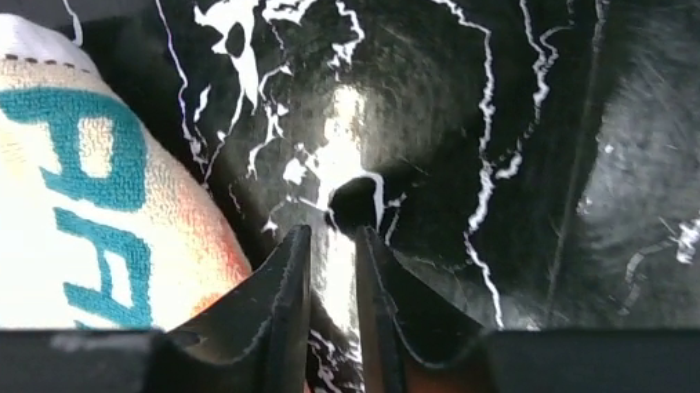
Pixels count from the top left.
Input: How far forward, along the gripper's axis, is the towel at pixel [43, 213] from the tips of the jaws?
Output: 0.6 inches
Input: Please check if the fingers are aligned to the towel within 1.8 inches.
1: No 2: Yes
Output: 1: No
